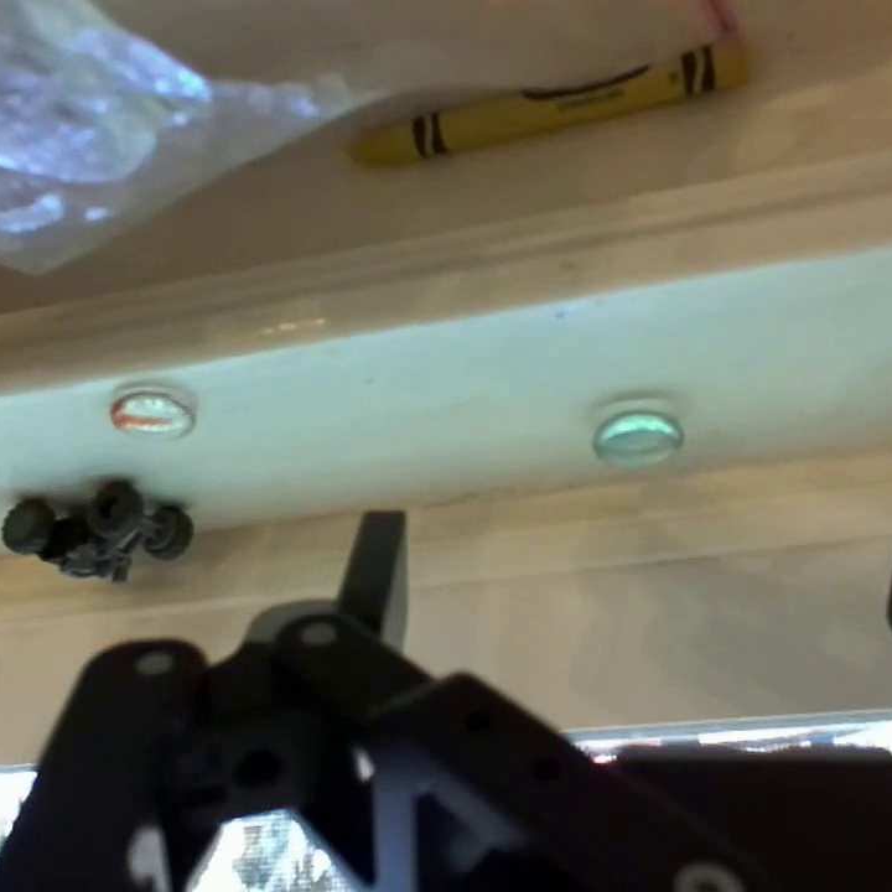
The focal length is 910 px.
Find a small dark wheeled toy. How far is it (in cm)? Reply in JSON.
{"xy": [87, 540], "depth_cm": 21.5}
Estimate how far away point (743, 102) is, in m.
0.20
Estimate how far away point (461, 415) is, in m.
0.19
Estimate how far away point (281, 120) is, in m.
0.12
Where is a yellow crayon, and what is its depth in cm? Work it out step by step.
Position in the image: (515, 115)
Opposite edges: (352, 158), (747, 59)
Size in the image = sqrt((747 - 352)^2 + (158 - 59)^2) = 407 px
True size: about 9.0 cm
Distance = focal length * true size / size in the image = 910 * 9.0 / 407 = 20.1 cm
